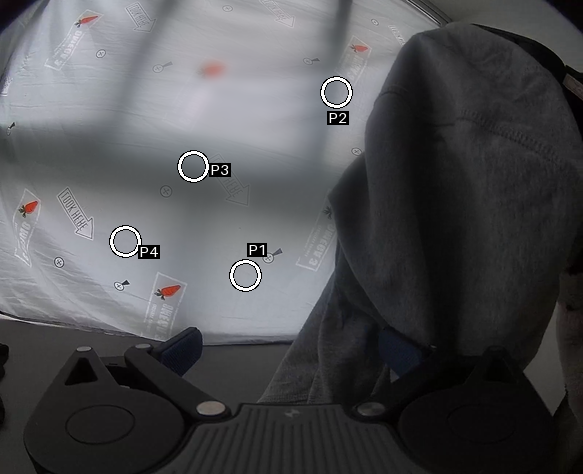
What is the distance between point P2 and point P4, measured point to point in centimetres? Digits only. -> 67.5
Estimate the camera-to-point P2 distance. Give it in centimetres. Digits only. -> 64.4
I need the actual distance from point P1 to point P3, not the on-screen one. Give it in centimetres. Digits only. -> 29.3
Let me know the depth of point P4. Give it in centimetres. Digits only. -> 55.9
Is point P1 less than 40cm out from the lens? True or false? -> False
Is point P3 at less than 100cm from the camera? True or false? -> True
